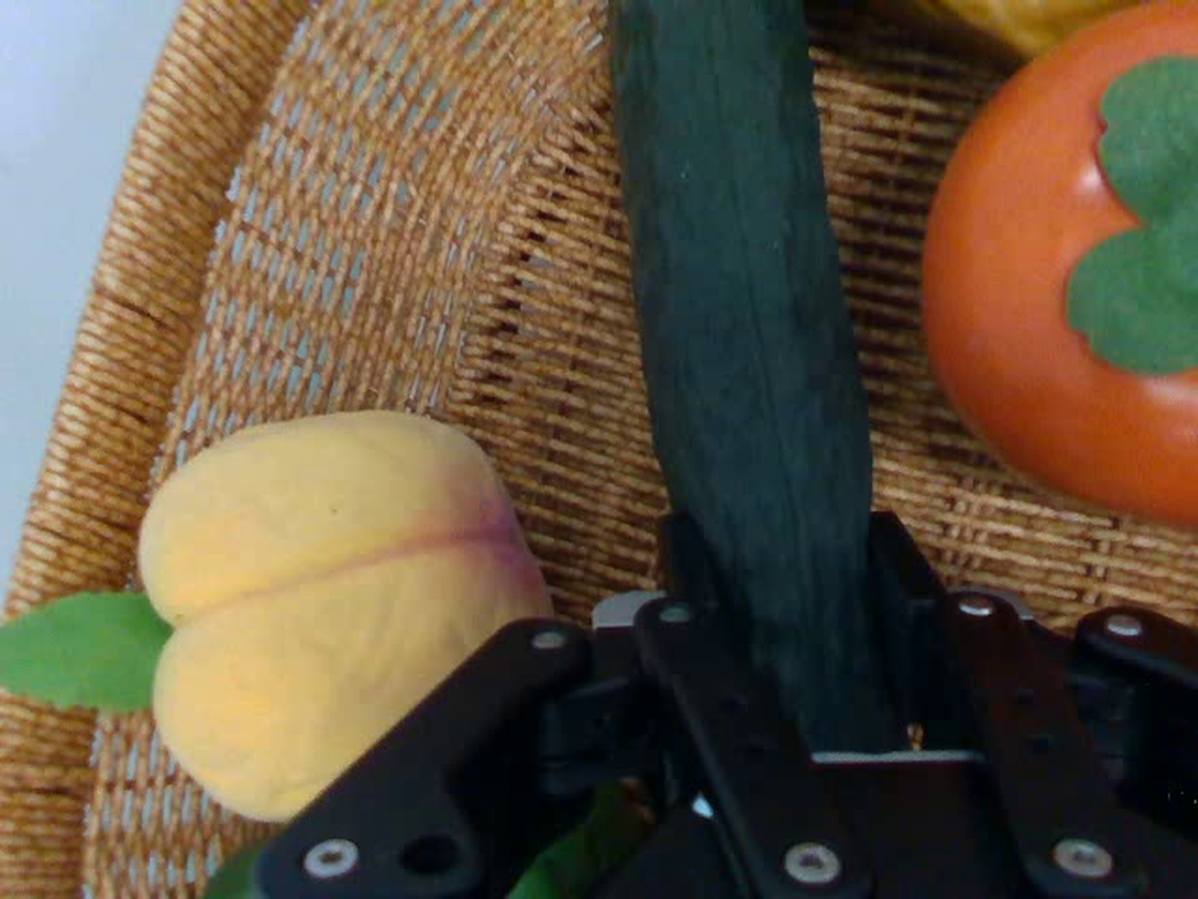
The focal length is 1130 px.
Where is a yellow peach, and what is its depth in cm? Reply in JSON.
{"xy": [328, 600], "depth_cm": 19.2}
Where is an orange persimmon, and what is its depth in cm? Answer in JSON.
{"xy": [1058, 283], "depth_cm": 16.8}
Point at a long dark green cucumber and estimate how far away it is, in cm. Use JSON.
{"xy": [742, 338], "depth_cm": 18.1}
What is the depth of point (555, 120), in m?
0.269
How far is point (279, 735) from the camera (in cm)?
19.0
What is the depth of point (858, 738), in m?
0.172
